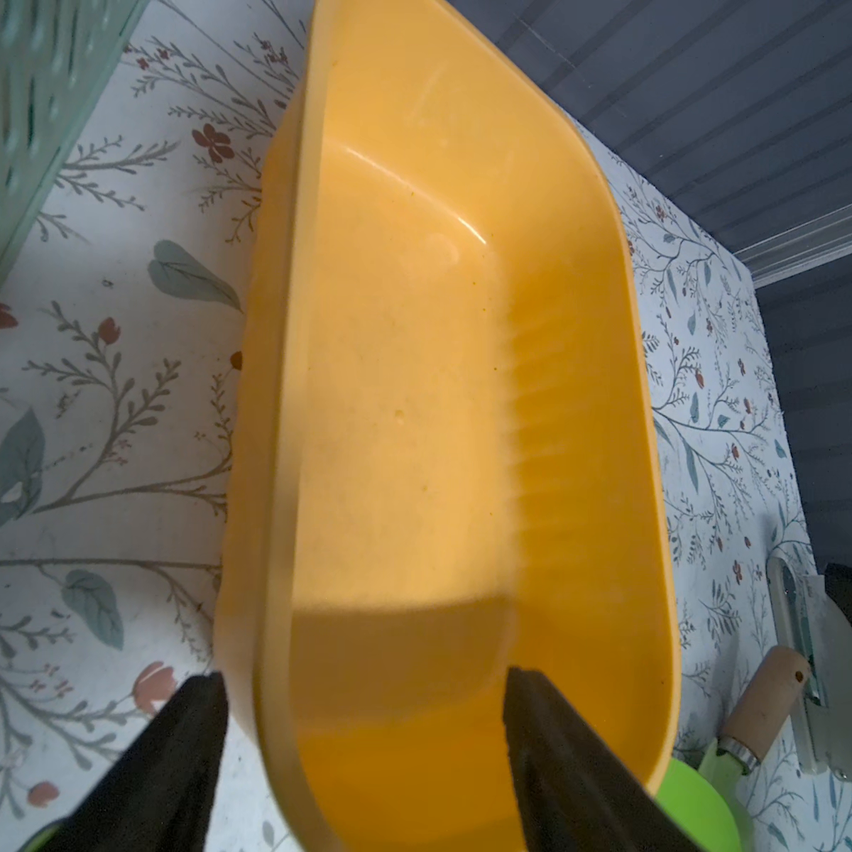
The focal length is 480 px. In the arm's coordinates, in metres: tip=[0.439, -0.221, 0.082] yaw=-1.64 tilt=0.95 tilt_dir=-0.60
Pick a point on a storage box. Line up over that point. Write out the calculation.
Storage box: at (416, 369)
Going straight down, the gripper lands at: (233, 658)
Offset right in the picture ~ 0.072 m
Offset up in the picture ~ 0.105 m
Picture right, in the arm's axes = (cos(yaw), sin(yaw)) = (cos(-1.64), sin(-1.64)) = (-0.069, -0.998)
Picture up, in the arm's axes = (-sin(yaw), cos(yaw)) = (0.998, -0.069)
Move = offset right * picture right + offset up * picture up = 0.072 * (-0.069, -0.998) + 0.105 * (0.998, -0.069) = (0.100, -0.079) m
Goal = tip + move = (0.439, -0.221) + (0.100, -0.079) = (0.539, -0.300) m
Length of the move = sqrt(0.100**2 + (-0.079)**2) = 0.127 m
Lined up before moving (within 0.02 m)? 0.127 >= 0.02, so no
